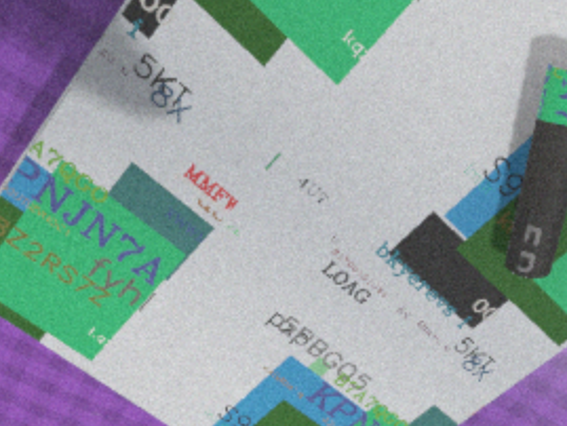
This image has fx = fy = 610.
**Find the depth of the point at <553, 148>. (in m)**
Estimated at 0.119 m.

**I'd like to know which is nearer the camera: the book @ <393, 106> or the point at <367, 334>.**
The book @ <393, 106>, I think.

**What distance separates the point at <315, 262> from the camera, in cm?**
Around 14.8 cm.

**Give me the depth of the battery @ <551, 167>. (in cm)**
The camera is 12.1 cm from the battery @ <551, 167>.

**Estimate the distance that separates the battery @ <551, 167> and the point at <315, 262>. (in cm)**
roughly 5.8 cm

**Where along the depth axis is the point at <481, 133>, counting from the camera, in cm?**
Depth: 13.1 cm.

